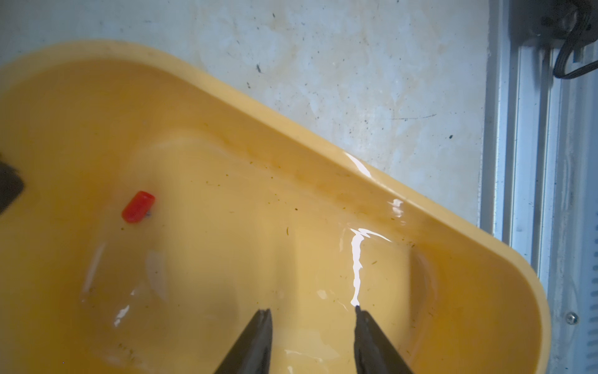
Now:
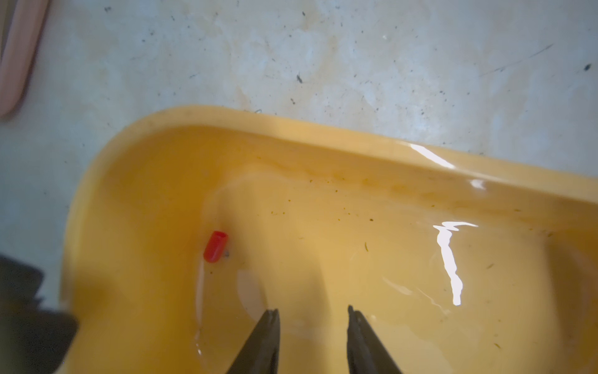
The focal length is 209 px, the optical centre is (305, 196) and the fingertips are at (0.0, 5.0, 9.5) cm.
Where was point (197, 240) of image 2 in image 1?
[114, 188]
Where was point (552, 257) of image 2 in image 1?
[411, 262]
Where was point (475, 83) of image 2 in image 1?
[388, 123]
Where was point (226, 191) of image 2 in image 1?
[164, 148]
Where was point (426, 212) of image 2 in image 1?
[338, 212]
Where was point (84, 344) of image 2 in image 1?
out of view
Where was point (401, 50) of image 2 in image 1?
[344, 78]
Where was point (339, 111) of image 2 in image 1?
[287, 108]
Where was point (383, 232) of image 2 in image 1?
[304, 222]
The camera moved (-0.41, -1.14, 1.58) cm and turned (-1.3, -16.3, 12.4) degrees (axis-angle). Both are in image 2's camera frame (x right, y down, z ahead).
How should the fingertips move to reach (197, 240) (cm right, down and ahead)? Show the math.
Match in image 1: (114, 188)
Lens distortion: small, but non-square pixels can throw off triangulation
Depth by eye ≈ 12.4 cm
Right of the camera ≈ -6.5 cm
Down from the camera ≈ 2.4 cm
Offset = (right, down, depth) - fingertips = (-6.5, 2.4, 12.4) - (0.0, 5.0, 9.5) = (-6.5, -2.6, 2.9) cm
Would closing now pinch that exact spot? no
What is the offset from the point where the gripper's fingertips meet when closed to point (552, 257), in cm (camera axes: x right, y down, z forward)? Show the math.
Match in image 1: (411, 262)
Lens distortion: small, but non-square pixels can throw off triangulation
Depth by eye ≈ 11.0 cm
Right of the camera ≈ 13.0 cm
Down from the camera ≈ 3.0 cm
Offset = (right, down, depth) - fingertips = (13.0, 3.0, 11.0) - (0.0, 5.0, 9.5) = (13.0, -2.0, 1.5) cm
Would closing now pinch that exact spot? no
